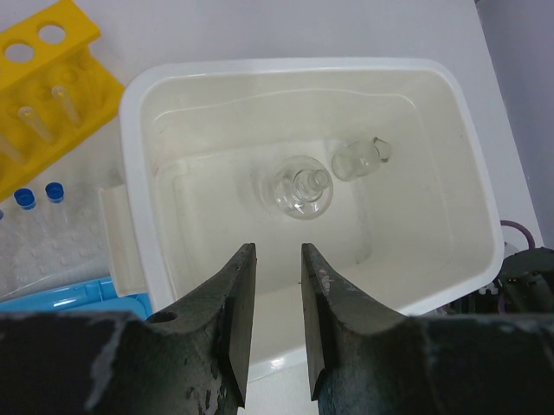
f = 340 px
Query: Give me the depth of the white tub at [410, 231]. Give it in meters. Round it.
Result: 0.43 m
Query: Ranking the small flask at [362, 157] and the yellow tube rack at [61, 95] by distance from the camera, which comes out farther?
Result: The small flask
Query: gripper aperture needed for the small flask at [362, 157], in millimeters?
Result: 45 mm
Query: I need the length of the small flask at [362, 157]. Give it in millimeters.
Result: 86 mm
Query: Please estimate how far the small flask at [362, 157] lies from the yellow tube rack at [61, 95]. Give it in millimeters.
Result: 328 mm
